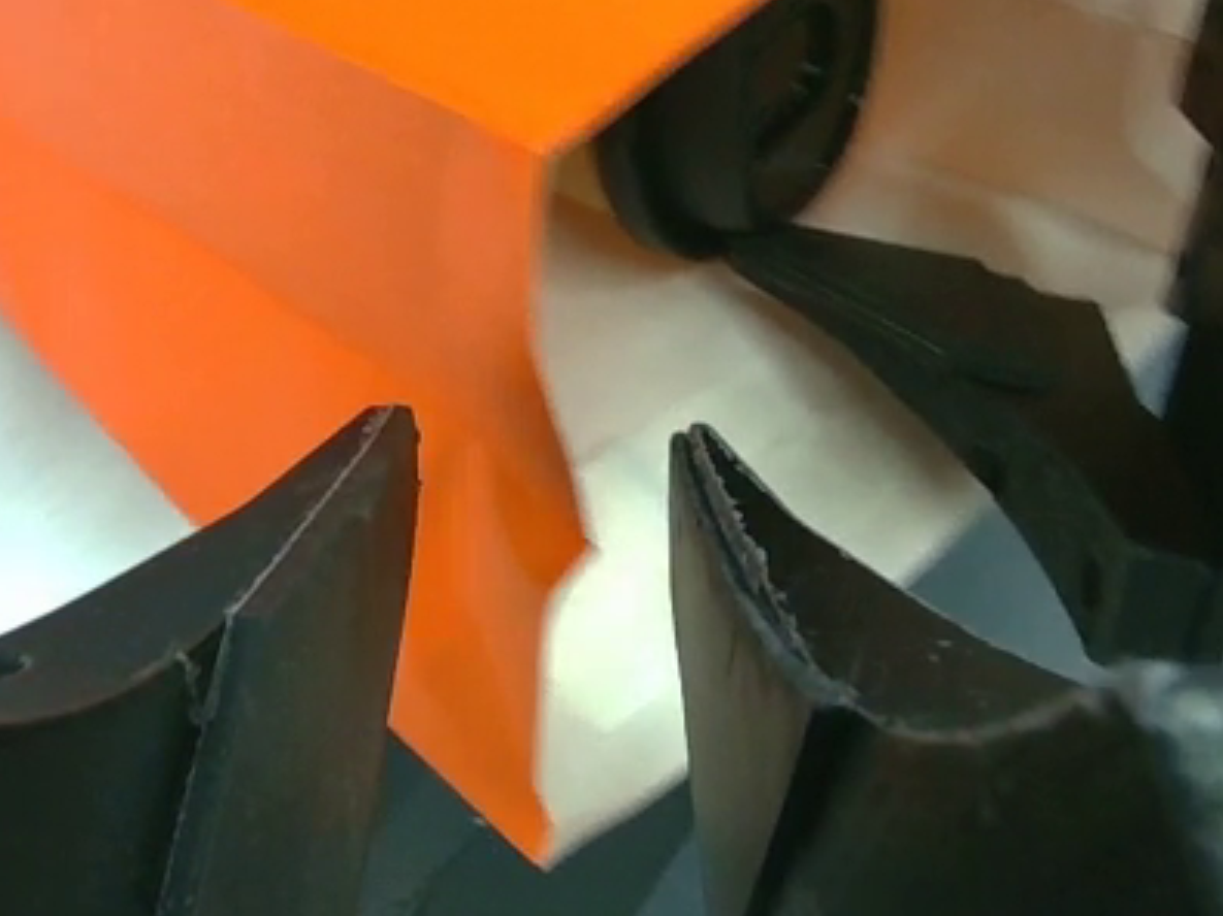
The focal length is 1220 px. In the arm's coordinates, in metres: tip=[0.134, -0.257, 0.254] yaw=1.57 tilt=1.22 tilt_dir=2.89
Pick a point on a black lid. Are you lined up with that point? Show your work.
Black lid: pixel (757, 106)
Where the gripper would land, going straight down: (97, 538)
Offset right in the picture ~ 0.074 m
Offset up in the picture ~ 0.078 m
Picture right, in the arm's axes = (cos(yaw), sin(yaw)) = (cos(1.57), sin(1.57)) = (0.001, 1.000)
Picture up, in the arm's axes = (-sin(yaw), cos(yaw)) = (-1.000, 0.001)
Move = offset right * picture right + offset up * picture up = 0.074 * (0.001, 1.000) + 0.078 * (-1.000, 0.001) = (-0.078, 0.074) m
Target = tip + move = (0.134, -0.257) + (-0.078, 0.074) = (0.056, -0.183) m
Distance to move = sqrt((-0.078)**2 + 0.074**2) = 0.108 m
Lined up (within 0.02 m)? 0.108 >= 0.02, so no
